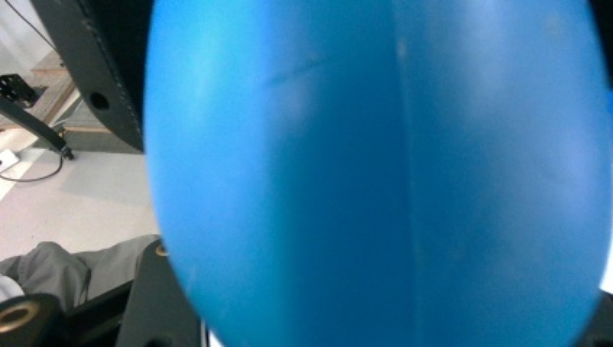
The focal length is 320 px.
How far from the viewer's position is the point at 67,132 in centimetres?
143.3

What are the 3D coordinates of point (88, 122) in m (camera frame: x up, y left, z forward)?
(0.238, 1.012, 1.454)

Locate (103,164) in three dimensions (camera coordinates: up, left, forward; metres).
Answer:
(0.038, 0.855, 1.317)

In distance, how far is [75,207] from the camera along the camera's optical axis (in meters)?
1.186

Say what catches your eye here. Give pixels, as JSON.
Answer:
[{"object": "blue bottle", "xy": [376, 165]}]

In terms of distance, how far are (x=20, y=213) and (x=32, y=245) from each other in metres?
0.185

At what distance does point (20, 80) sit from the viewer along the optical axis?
1.603 meters

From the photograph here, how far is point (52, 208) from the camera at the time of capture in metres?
1.193

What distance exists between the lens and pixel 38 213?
3.893 ft

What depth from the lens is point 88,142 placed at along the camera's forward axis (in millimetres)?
1398

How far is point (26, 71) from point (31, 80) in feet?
0.495

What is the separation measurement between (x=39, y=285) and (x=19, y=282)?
3.9cm

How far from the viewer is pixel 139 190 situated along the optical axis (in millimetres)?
1214

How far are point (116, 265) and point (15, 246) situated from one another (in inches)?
41.01

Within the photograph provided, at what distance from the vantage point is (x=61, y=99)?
159.8cm
